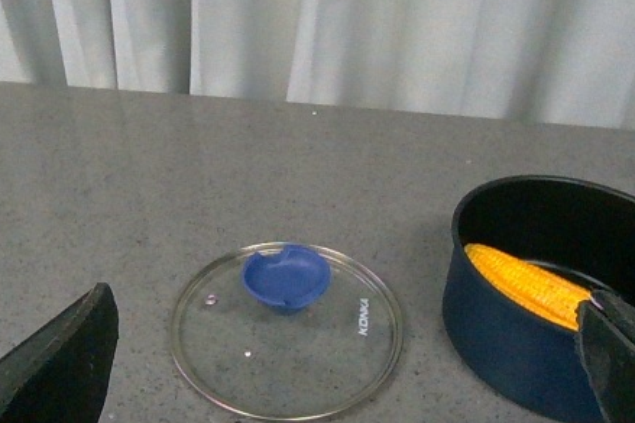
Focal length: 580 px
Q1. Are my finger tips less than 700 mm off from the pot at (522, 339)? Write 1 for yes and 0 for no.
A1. 1

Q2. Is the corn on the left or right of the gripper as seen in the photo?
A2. Confirmed: right.

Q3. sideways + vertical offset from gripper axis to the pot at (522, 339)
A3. Move 130 mm right and 180 mm down.

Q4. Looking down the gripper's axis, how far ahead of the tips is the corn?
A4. About 204 mm along the axis.

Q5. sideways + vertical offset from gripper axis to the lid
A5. I'd say 8 mm left and 233 mm down.

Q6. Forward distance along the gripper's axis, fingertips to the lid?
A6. Still 236 mm.

